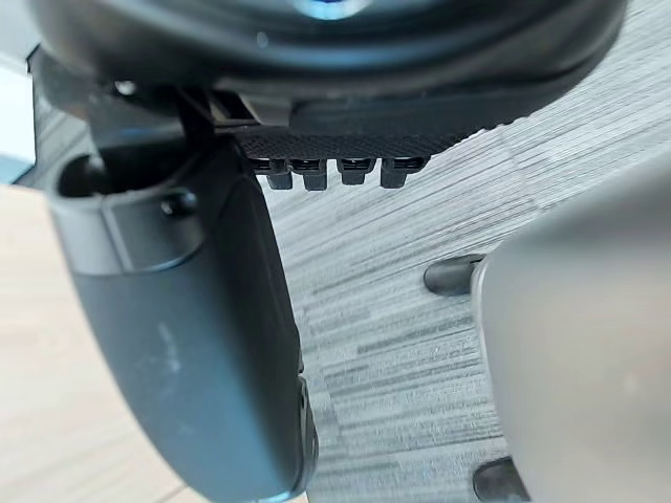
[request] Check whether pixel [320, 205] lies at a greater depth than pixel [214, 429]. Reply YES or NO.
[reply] YES.
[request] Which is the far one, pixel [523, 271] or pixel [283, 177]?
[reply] The farther one is pixel [523, 271].
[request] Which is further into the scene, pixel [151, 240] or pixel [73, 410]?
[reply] It's pixel [73, 410].
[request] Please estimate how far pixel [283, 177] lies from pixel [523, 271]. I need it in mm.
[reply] That's roughly 130 mm.
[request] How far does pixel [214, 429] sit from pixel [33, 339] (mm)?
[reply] Looks like 456 mm.
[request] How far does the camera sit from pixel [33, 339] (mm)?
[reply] That's 369 mm.
